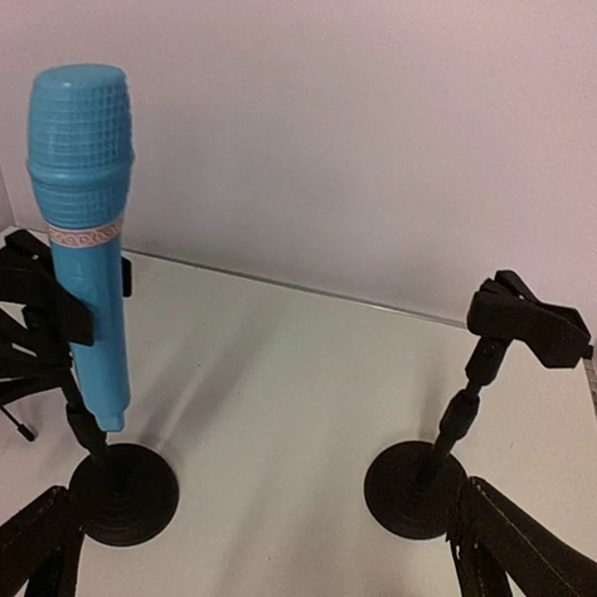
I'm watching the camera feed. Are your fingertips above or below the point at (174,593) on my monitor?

above

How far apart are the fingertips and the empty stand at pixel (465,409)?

about 246 mm

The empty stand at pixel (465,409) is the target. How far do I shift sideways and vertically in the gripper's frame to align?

right by 148 mm, down by 115 mm

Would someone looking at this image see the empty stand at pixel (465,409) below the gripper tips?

no

